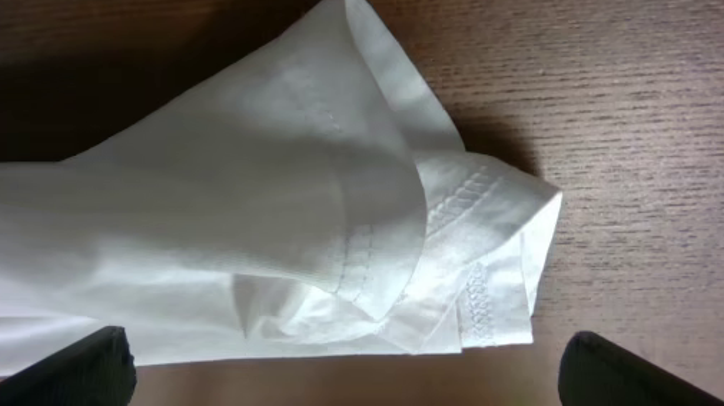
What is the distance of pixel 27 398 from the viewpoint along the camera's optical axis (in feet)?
0.212

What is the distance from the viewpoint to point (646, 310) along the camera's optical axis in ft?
0.582

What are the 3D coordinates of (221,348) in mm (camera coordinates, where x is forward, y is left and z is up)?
(171, 52, -53)

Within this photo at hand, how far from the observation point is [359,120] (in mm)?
122

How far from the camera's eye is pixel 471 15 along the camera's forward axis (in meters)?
0.118

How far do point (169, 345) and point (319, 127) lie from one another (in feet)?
0.339

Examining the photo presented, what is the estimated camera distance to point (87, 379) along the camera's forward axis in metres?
0.079

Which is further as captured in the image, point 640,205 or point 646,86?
point 640,205

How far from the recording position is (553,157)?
141 mm

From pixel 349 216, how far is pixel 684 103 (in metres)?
0.098

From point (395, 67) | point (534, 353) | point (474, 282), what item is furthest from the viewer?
point (534, 353)

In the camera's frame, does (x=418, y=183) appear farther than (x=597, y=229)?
No

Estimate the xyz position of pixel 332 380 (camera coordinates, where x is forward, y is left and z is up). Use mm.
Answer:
(208, 13, -78)

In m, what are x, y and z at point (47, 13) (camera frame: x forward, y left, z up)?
(0.119, 0.084, 0.051)

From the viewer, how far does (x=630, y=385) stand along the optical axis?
7.6 centimetres

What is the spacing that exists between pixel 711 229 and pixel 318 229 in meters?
0.129

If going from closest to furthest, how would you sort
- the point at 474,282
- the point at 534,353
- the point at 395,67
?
the point at 395,67
the point at 474,282
the point at 534,353

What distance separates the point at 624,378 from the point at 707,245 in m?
0.111

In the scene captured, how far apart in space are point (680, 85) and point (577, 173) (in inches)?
1.39

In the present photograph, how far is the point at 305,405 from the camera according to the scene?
0.719 feet

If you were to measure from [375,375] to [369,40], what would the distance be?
0.478ft

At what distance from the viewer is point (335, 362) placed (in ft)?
0.656

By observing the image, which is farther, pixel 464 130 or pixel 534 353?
pixel 534 353
